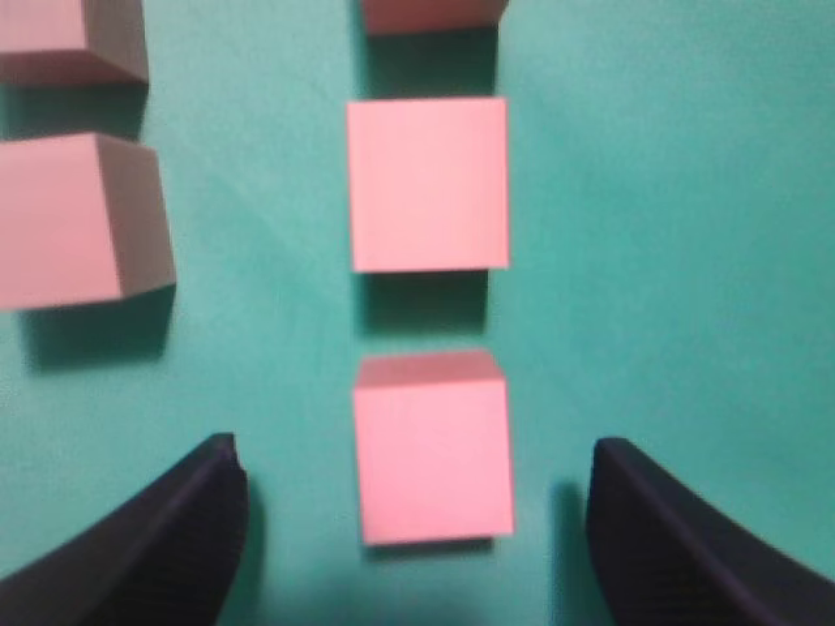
1. Find the true width of the pink cube at <431, 411>. Roughly is fine.
0.03 meters
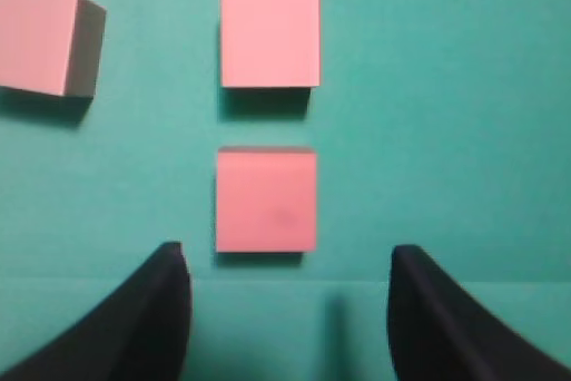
2. Find the true width of the pinkish-red cube at <265, 205>. Roughly is fine.
0.03 meters
